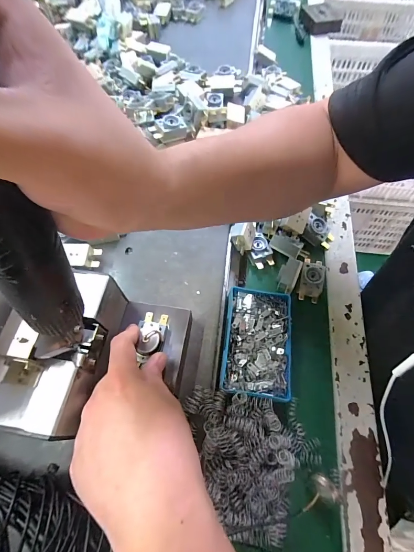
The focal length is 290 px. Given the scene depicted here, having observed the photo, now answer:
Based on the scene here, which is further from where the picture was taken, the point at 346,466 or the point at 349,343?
the point at 349,343

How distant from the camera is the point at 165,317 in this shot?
289 mm

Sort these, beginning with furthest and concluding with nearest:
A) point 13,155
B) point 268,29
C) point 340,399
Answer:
point 268,29, point 340,399, point 13,155

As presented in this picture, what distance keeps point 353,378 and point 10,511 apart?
1.060 ft

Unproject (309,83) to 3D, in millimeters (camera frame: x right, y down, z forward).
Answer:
(235, -440, 666)

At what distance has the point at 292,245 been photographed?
36.4 cm

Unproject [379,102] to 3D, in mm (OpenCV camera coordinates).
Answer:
(129, -130, 218)

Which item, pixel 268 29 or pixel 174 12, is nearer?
pixel 174 12

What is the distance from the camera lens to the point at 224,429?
25.8 cm

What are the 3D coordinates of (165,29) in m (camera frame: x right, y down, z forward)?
(-0.080, -0.482, 0.570)

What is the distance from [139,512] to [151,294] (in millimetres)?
204

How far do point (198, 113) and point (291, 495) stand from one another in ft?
1.49

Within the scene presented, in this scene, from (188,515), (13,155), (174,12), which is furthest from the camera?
(174,12)

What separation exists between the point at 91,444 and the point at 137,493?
45 mm

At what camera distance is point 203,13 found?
23.67 inches

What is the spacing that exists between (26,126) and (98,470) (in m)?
0.18

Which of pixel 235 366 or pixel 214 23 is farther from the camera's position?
pixel 214 23

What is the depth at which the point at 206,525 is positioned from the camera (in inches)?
5.70

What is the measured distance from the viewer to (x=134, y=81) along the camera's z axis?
473mm

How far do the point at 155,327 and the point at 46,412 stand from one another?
107 millimetres

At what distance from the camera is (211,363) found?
29.8cm

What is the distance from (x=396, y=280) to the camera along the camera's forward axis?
29.7 cm

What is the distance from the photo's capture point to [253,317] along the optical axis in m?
0.33
